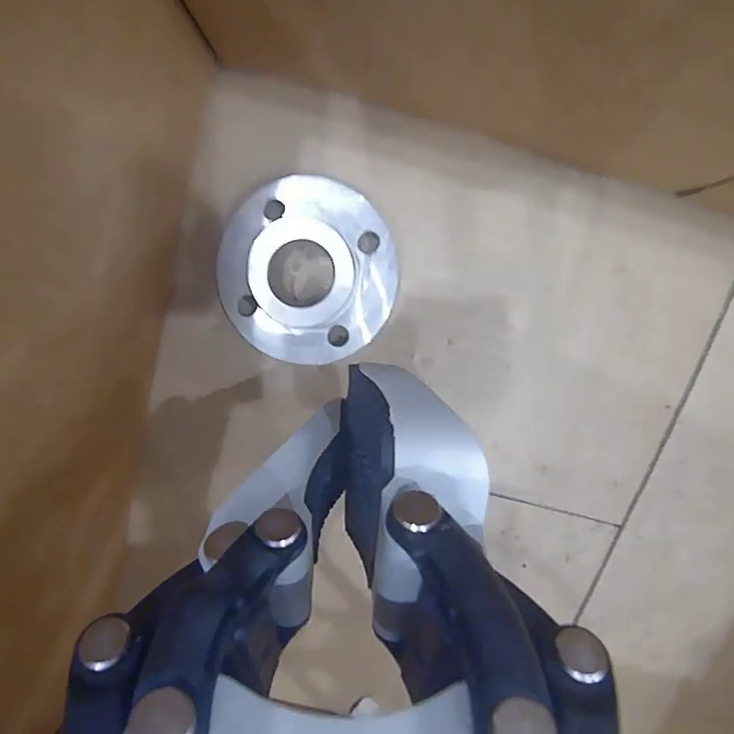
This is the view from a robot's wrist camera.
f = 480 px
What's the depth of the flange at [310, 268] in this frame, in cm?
Maybe 15.4 cm.

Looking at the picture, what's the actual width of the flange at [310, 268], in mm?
The flange at [310, 268]: about 57 mm.

